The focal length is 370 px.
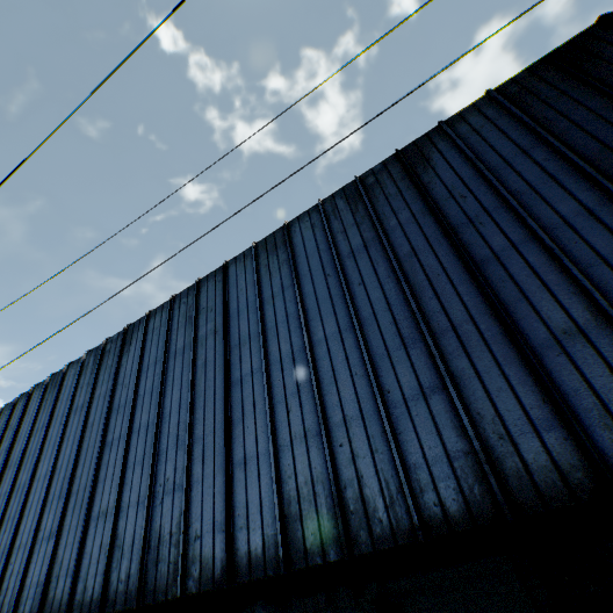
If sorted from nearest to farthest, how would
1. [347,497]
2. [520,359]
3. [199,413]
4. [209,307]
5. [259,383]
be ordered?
1. [520,359]
2. [347,497]
3. [259,383]
4. [199,413]
5. [209,307]

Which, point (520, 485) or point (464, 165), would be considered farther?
point (464, 165)

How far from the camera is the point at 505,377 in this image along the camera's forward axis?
277 inches

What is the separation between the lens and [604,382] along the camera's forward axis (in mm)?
6247

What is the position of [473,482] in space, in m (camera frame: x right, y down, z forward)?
(2.78, 2.93, 6.62)

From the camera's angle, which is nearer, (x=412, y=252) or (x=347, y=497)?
(x=347, y=497)

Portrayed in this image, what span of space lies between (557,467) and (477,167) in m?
6.92

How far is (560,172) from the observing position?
8219 millimetres

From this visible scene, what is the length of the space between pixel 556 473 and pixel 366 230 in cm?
692

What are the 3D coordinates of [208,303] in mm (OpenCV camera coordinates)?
(-3607, -136, 13383)

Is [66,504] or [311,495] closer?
[311,495]

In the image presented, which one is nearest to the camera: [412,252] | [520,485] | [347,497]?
[520,485]

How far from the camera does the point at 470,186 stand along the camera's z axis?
9350 millimetres

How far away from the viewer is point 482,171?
9.31 metres

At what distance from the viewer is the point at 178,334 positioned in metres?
13.5

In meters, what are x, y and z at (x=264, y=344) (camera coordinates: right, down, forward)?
(-1.26, 1.06, 10.79)

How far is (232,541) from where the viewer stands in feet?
28.1

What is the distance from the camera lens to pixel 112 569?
33.4 ft

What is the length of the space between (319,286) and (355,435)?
4247 millimetres

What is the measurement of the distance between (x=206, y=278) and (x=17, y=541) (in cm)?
1129

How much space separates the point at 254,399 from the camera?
1009 cm

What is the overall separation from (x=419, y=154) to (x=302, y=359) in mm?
6865

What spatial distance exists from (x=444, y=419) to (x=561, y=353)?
2.32 meters
